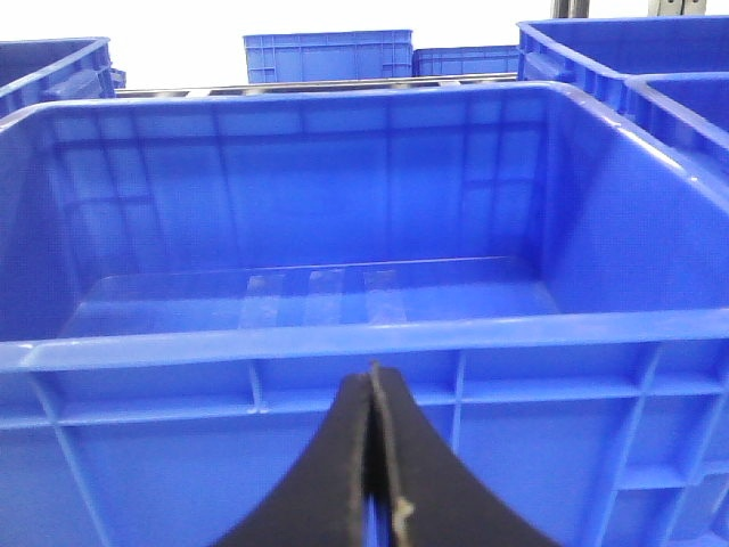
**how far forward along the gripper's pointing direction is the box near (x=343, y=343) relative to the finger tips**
5 centimeters

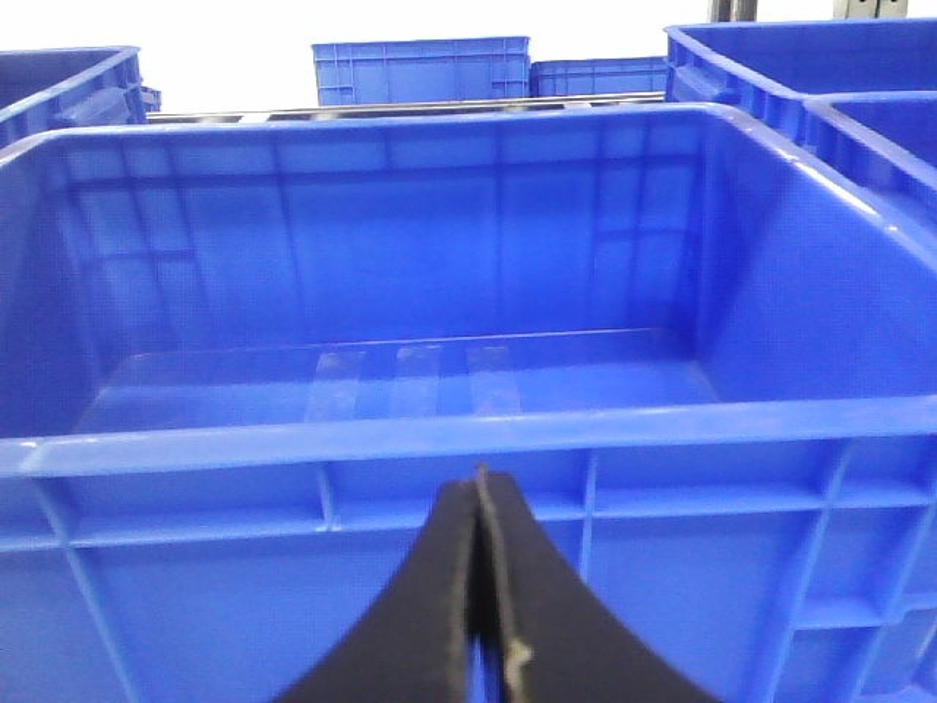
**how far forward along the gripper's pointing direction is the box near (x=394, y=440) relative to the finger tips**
5 centimeters

